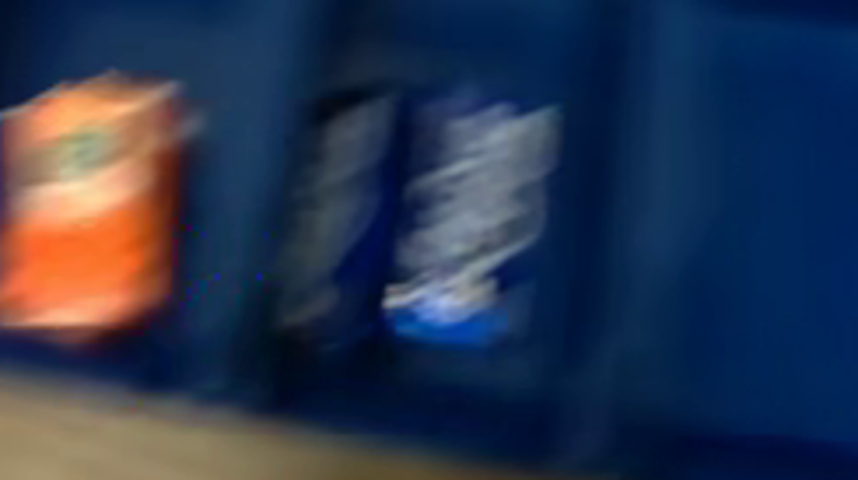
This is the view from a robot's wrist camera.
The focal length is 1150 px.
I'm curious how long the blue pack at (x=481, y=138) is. 2.9 inches
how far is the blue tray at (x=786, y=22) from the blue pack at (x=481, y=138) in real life 4.5 inches
